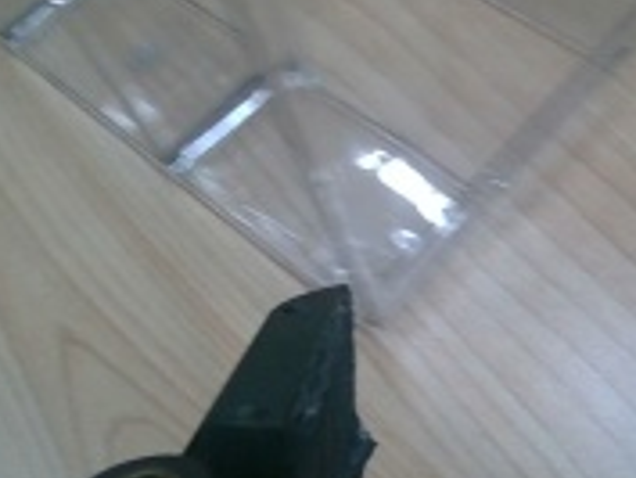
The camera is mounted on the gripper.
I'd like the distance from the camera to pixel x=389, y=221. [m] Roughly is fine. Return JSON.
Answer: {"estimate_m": 0.21}
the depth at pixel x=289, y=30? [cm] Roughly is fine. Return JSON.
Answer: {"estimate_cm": 25}
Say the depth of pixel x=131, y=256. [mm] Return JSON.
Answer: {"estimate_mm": 220}
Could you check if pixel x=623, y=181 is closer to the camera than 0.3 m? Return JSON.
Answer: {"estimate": true}
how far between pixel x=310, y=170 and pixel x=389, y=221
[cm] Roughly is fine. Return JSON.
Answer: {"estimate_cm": 3}
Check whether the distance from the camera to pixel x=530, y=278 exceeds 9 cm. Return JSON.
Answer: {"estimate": true}
